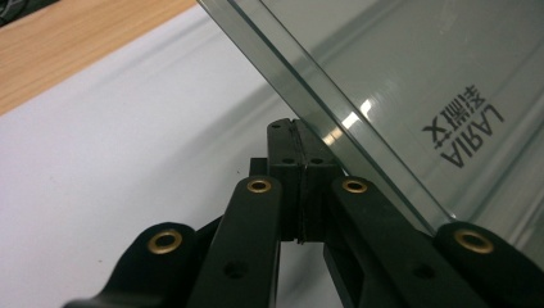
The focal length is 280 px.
depth at the lid at (411, 96) (cm): 12.5
camera range to the spot at pixel (36, 90) (cm): 15.8
farther one between the spot at pixel (484, 91) and the spot at pixel (517, 191): spot at pixel (484, 91)
farther item, the spot at pixel (221, 84) vs the spot at pixel (80, 265): spot at pixel (221, 84)
Euclidean the spot at pixel (80, 265)–the lid at (411, 96) (cm): 14.8
the spot at pixel (196, 155) observed depth (cm): 11.6
